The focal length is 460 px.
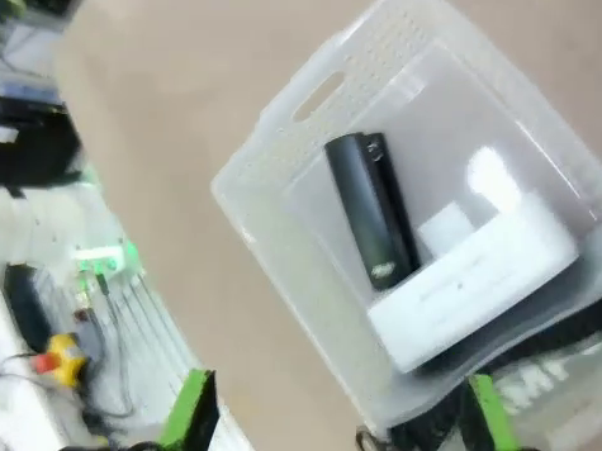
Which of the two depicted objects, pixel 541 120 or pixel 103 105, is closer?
pixel 541 120

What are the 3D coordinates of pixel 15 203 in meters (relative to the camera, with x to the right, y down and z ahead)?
(-0.410, -0.035, 0.572)

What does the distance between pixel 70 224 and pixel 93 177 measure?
140 millimetres

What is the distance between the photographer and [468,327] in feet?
0.83

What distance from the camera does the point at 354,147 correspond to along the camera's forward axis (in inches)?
12.76

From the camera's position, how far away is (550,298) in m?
0.23

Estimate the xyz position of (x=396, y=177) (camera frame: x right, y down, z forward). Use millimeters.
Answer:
(73, -37, 349)

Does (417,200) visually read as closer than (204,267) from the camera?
Yes

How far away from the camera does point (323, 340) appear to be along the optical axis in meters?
0.31

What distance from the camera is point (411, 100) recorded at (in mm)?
341

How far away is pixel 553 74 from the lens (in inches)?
11.21

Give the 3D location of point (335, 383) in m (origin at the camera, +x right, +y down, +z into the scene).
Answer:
(0.029, 0.137, 0.381)

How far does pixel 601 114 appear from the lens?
0.878 feet

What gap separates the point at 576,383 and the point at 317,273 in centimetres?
21.0

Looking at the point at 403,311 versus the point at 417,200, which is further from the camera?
the point at 417,200

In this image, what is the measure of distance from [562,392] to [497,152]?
0.570 ft

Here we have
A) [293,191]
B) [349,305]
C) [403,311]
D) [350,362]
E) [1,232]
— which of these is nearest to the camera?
[403,311]

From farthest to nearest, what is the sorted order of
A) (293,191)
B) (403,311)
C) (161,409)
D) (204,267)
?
(161,409)
(204,267)
(293,191)
(403,311)

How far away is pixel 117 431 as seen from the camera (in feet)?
2.57

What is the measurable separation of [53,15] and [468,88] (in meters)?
2.11

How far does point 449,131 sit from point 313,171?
121 millimetres

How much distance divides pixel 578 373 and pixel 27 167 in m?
2.26

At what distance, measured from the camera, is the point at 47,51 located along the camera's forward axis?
1892 millimetres
